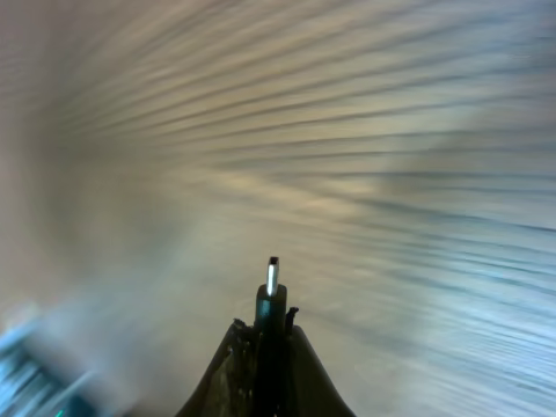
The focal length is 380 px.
**Question:** In this picture, how far from the camera is the spot at column 359, row 374 (cm)?
**Answer:** About 20.0 centimeters

**Question:** Tell me the distance from the viewpoint to the spot at column 470, row 42. Measure in cm.
**Answer:** About 10.6 centimeters

**Question:** For this image, is the camera closer to the spot at column 257, row 216 or not, when compared with the spot at column 280, row 102? Write 1 for yes and 0 for no.
**Answer:** 0

**Question:** i need the depth for the spot at column 88, row 333
Measure in cm.
**Answer:** About 51.5 centimeters

**Question:** Between the spot at column 30, row 132 and the spot at column 531, row 45, what's closest to the camera?
**Answer:** The spot at column 531, row 45

